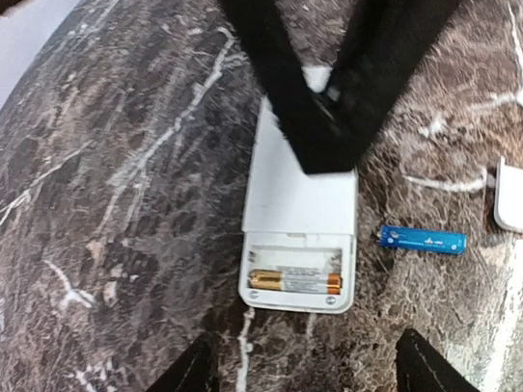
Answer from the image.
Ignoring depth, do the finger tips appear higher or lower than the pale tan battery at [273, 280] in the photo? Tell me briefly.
The finger tips are lower in the photo.
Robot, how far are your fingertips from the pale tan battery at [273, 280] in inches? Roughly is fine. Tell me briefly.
approx 2 inches
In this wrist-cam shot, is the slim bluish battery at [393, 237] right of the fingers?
yes
